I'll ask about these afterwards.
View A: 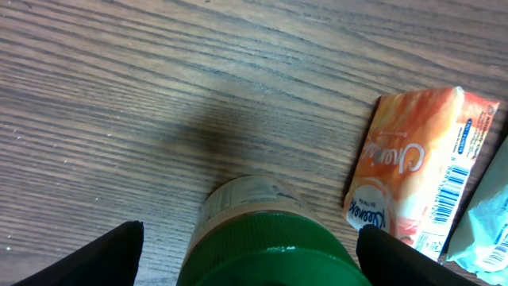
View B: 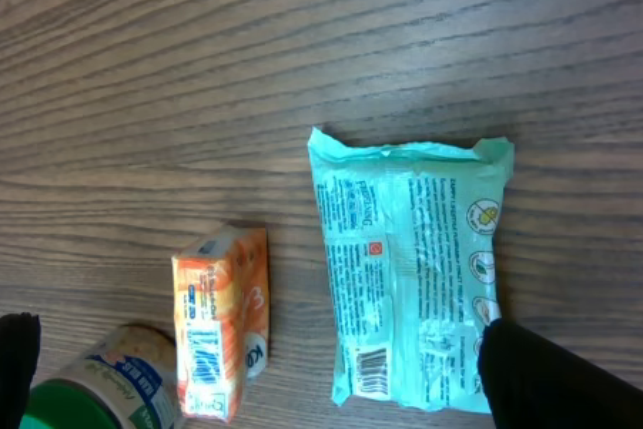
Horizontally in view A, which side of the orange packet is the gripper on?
Left

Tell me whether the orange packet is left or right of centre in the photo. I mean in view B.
Left

